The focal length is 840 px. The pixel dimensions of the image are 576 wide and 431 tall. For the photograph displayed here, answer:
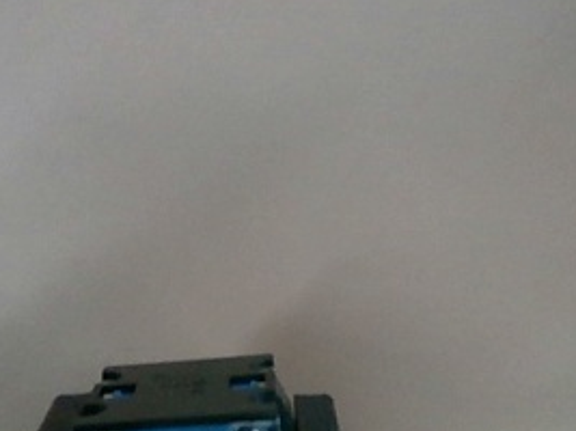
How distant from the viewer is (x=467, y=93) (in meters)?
0.450

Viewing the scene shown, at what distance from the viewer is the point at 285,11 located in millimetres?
430

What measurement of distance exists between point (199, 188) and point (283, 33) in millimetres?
96

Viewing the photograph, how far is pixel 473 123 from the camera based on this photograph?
455 mm

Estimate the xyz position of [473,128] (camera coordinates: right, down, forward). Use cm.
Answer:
(10.0, -4.8, 45.6)

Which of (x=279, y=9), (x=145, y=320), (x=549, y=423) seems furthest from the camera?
(x=549, y=423)

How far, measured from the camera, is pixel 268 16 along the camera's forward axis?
43.1 cm

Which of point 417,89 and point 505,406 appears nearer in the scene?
point 417,89

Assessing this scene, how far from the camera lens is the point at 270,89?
1.454 ft

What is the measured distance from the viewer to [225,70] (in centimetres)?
43.9

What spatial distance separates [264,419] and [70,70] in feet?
1.086

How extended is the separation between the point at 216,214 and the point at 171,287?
5.0cm

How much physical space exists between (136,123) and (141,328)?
0.119 metres

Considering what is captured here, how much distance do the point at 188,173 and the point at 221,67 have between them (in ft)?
0.200

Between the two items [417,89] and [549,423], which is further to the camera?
[549,423]

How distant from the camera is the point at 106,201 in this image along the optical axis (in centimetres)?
45.7

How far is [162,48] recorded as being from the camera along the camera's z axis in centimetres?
43.3

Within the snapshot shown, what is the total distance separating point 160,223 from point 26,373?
12.1 centimetres

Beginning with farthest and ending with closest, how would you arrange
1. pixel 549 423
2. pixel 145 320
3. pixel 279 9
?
pixel 549 423, pixel 145 320, pixel 279 9

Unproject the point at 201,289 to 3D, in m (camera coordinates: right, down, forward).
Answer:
(-0.049, 0.041, 0.476)

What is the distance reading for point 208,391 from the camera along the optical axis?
15.3cm

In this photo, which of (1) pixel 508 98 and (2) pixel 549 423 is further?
(2) pixel 549 423

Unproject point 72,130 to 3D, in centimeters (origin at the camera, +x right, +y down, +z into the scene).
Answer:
(-11.7, -4.6, 44.4)
